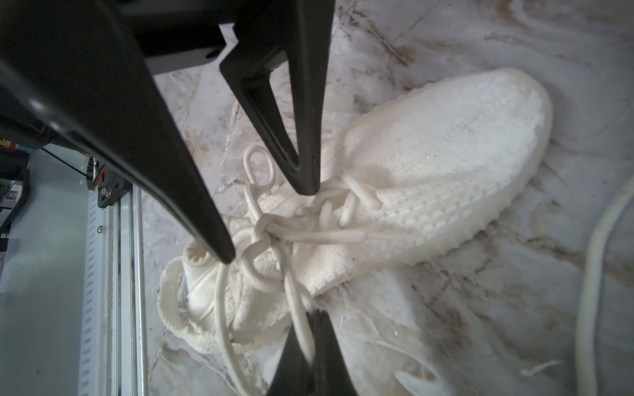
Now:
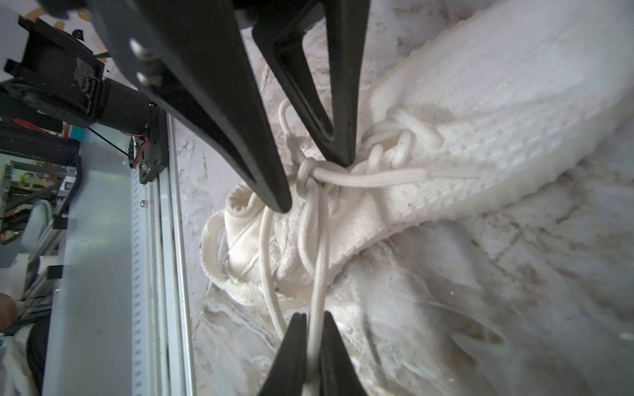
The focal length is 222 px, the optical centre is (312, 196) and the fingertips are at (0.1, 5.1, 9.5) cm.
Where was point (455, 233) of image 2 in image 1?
[398, 278]
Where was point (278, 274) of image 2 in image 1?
[233, 325]
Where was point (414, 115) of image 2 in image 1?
[359, 178]
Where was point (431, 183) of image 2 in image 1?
[371, 240]
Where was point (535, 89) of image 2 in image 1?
[453, 164]
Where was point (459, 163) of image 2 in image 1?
[394, 224]
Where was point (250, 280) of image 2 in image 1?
[207, 329]
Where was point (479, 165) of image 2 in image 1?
[410, 229]
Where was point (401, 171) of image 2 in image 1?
[344, 232]
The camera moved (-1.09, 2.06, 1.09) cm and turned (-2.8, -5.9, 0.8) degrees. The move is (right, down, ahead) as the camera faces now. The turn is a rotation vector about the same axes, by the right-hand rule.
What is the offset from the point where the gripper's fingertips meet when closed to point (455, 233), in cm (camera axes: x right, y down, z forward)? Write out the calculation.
Same point in image 1: (398, 278)
Lens distortion: small, but non-square pixels can throw off triangulation
Estimated depth ≈ 12.3 cm
Right of the camera ≈ 7.9 cm
Down from the camera ≈ 1.9 cm
From the fingertips = (right, down, depth) − fingertips = (7.9, 1.9, 12.3) − (0.1, 5.1, 9.5) = (7.8, -3.2, 2.8) cm
Would the fingertips close on that exact spot? no
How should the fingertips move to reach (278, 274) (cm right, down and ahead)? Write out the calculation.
Same point in image 1: (233, 325)
Lens distortion: small
Without the rotation = (233, 325) rotated by (2.8, 5.9, -0.8) degrees = (261, 308)
Disparity in y = 308 − 274 = 34 px
Pixels from centre = 308 − 196 = 112 px
Depth = (focal length × move down − pixels from centre × move ahead) ÷ disparity = (222 × 2.06 − 112 × 1.09) ÷ 34 = (457.32 − 122.08) ÷ 34 = 335.24 ÷ 34 = 9.9 cm
Right of the camera ≈ -1.5 cm
Down from the camera ≈ 3.2 cm
From the fingertips = (right, down, depth) − fingertips = (-1.5, 3.2, 9.9) − (0.1, 5.1, 9.5) = (-1.6, -1.9, 0.4) cm
Would the fingertips close on that exact spot? maybe
